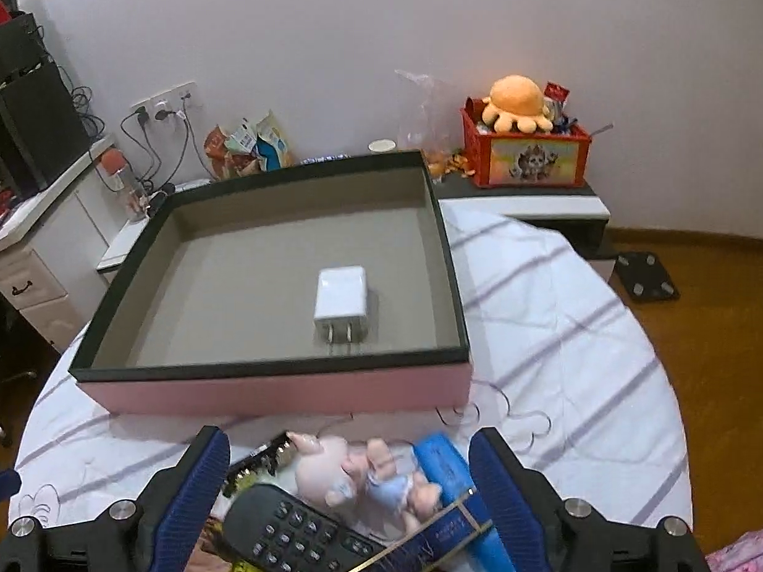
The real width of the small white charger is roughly 0.037 meters.
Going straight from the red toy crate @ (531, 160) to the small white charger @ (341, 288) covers 0.844 meters.
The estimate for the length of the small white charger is 0.058 meters.
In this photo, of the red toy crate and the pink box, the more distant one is the red toy crate.
